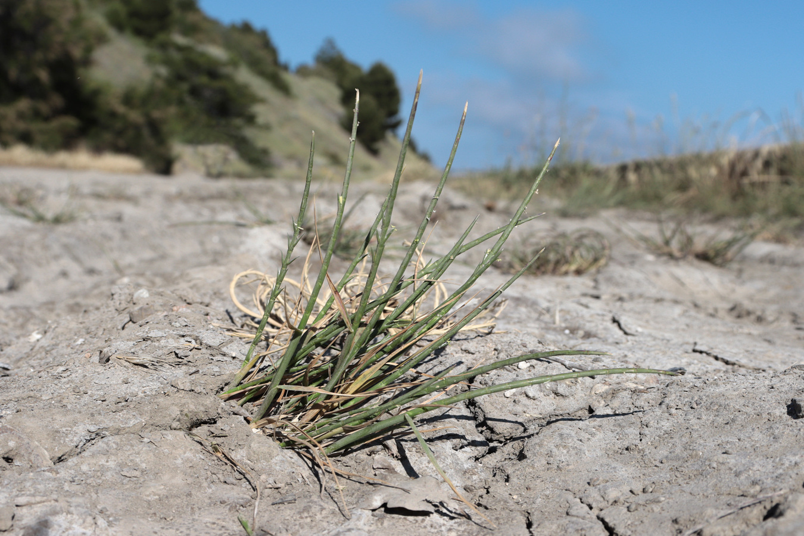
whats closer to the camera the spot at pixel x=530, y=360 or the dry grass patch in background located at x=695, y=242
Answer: the spot at pixel x=530, y=360
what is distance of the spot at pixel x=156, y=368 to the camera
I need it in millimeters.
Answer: 712 millimeters
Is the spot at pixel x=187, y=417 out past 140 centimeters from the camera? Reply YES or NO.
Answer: NO
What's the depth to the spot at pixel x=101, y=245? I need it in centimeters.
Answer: 119.7 centimeters
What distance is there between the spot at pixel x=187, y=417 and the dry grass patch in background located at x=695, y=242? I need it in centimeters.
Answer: 99.6 centimeters
